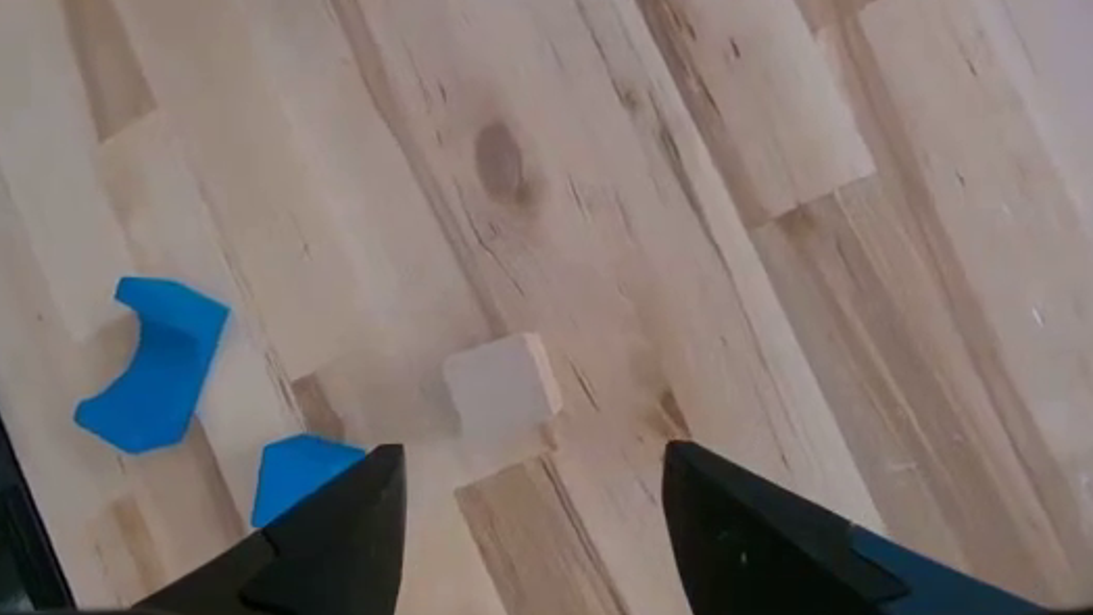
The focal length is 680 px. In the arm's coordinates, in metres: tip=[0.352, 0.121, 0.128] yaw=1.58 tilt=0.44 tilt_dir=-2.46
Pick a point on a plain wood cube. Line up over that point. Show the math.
Plain wood cube: pixel (501, 384)
Where the gripper would land: (617, 398)
Gap right in the image ≈ -0.034 m
Gap up in the image ≈ 0.005 m
Image right, in the arm's axes = (cos(yaw), sin(yaw)) = (cos(1.58), sin(1.58)) = (-0.009, 1.000)
Image up, in the arm's axes = (-sin(yaw), cos(yaw)) = (-1.000, -0.009)
Move = gap right × image right + gap up × image up = -0.034 × (-0.009, 1.000) + 0.005 × (-1.000, -0.009) = (-0.005, -0.034) m
Target = tip + move = (0.352, 0.121) + (-0.005, -0.034) = (0.347, 0.087) m
Distance to move = √((-0.005)² + (-0.034)²) = 0.034 m
Lined up before moving (within 0.02 m)? 0.034 ≥ 0.02, so no
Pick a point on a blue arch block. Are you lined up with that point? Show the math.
Blue arch block: pixel (149, 363)
Where the gripper would land: (617, 398)
Gap right in the image ≈ -0.182 m
Gap up in the image ≈ 0.010 m
Image right, in the arm's axes = (cos(yaw), sin(yaw)) = (cos(1.58), sin(1.58)) = (-0.009, 1.000)
Image up, in the arm's axes = (-sin(yaw), cos(yaw)) = (-1.000, -0.009)
Move = gap right × image right + gap up × image up = -0.182 × (-0.009, 1.000) + 0.010 × (-1.000, -0.009) = (-0.008, -0.182) m
Target = tip + move = (0.352, 0.121) + (-0.008, -0.182) = (0.344, -0.061) m
Distance to move = √((-0.008)² + (-0.182)²) = 0.182 m
Lined up (within 0.02 m)? 0.182 ≥ 0.02, so no
